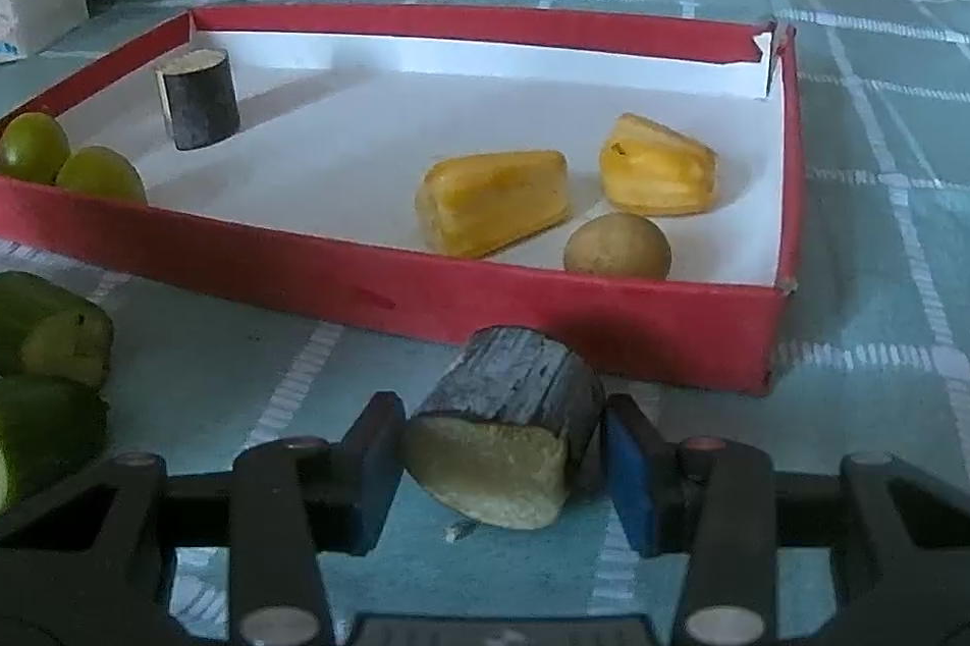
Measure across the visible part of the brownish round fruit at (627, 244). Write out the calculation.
True size ≈ 2.8 cm
Edges: (567, 240), (669, 248)
Apparent size = √((669 − 567)² + (248 − 240)²) = 102 px
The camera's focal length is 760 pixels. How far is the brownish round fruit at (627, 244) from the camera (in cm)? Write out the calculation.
Distance from the camera = focal length × true size / apparent size = 760 × 2.8 / 102 = 20.9 cm
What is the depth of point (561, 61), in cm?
35.0
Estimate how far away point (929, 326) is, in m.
0.20
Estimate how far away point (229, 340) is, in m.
0.21
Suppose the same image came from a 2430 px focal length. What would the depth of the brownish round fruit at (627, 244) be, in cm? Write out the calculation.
Distance from the camera = focal length × true size / apparent size = 2430 × 2.8 / 102 = 66.7 cm
